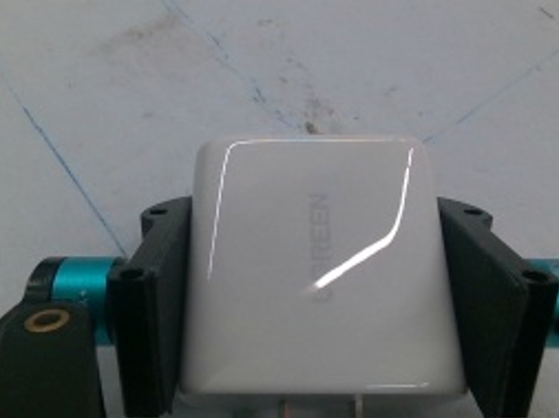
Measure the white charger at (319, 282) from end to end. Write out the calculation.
Actual span ~ 4.6 cm
Edge pixels: (316, 137), (323, 396)
Span in pixels = sqrt((323 - 316)**2 + (396 - 137)**2) = 259 px
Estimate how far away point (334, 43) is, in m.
0.14
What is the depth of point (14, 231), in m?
0.12
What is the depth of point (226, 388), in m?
0.07
